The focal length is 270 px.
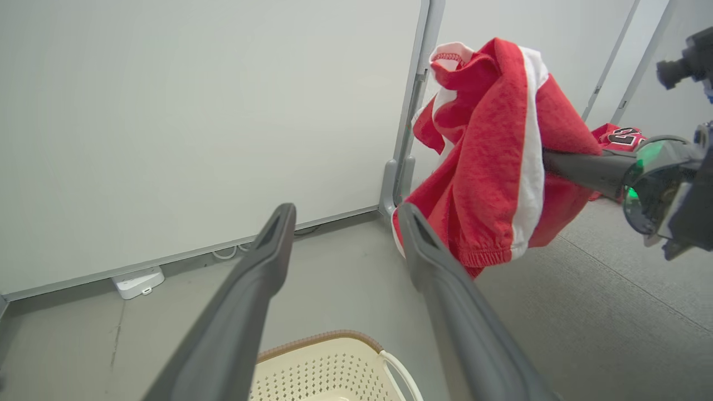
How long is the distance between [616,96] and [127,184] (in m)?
1.769

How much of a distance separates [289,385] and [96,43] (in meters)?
0.617

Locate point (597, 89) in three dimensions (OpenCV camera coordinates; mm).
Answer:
(1119, -473, 1214)

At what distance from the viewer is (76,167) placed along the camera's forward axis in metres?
0.463

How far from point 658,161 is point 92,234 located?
79.7cm

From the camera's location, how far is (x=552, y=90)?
0.543ft

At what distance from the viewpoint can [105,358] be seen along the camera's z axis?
0.491 m

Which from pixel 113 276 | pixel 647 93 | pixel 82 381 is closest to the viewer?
pixel 82 381

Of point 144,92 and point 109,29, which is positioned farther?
point 144,92

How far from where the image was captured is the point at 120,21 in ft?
1.329

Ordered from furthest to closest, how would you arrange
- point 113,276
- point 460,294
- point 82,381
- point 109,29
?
point 113,276
point 82,381
point 109,29
point 460,294

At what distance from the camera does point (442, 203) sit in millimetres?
208

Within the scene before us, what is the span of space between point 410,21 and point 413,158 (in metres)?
0.388

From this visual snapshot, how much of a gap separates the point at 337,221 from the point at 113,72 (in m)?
0.683

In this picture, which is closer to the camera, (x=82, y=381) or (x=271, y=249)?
(x=271, y=249)

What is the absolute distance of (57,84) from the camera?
0.400 metres

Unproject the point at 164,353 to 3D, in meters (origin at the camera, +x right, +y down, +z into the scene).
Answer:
(-0.370, 0.314, 0.514)

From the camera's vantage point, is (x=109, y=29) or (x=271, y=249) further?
(x=109, y=29)

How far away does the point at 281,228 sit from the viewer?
0.290 feet

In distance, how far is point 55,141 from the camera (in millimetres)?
431

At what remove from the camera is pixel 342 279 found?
722 mm

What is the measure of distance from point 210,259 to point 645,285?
865 mm

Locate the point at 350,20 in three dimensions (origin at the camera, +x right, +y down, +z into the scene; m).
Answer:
(-0.010, -0.364, 0.576)
